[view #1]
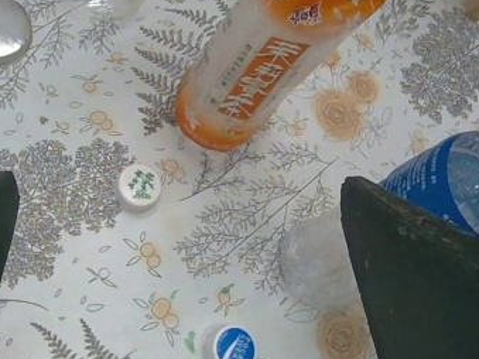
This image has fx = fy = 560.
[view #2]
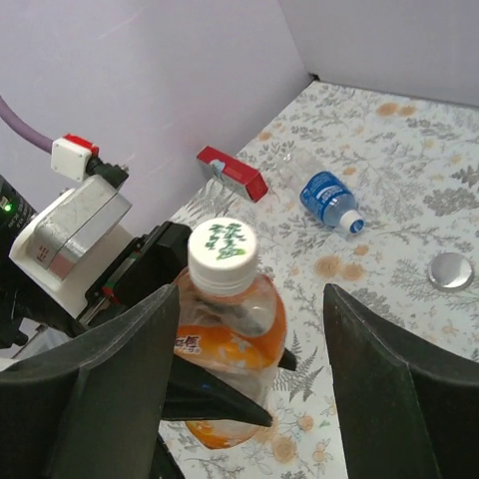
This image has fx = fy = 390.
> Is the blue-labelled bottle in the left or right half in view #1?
Right.
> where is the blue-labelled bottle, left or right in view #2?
Right.
